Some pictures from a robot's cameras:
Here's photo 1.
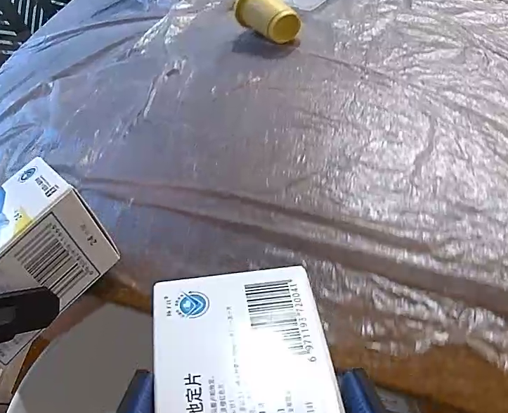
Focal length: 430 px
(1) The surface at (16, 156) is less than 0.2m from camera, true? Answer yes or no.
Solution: No
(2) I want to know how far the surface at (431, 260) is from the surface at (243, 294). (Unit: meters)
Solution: About 0.080m
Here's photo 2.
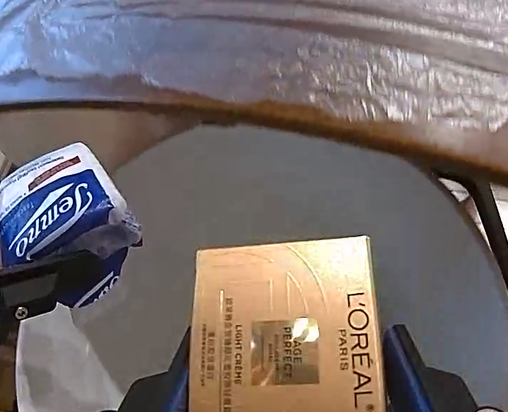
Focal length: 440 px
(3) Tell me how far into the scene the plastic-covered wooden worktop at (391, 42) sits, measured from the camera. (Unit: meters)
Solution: About 0.148m
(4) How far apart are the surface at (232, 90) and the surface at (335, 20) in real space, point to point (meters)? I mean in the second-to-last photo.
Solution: About 0.097m
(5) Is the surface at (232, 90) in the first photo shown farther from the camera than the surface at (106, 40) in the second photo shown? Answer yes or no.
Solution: Yes
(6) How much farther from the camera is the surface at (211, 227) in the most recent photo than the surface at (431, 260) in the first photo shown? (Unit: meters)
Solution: 0.094m
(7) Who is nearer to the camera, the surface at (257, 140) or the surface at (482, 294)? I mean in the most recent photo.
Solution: The surface at (482, 294)
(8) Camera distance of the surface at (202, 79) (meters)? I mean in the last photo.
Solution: About 0.171m
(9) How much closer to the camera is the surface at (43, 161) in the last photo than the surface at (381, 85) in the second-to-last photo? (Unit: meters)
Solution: 0.050m
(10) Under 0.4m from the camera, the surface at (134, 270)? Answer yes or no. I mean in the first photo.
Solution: Yes
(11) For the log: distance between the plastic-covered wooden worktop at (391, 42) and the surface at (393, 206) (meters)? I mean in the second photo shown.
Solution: About 0.081m
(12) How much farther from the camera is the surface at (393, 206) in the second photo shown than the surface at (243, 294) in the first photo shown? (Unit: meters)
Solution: 0.075m
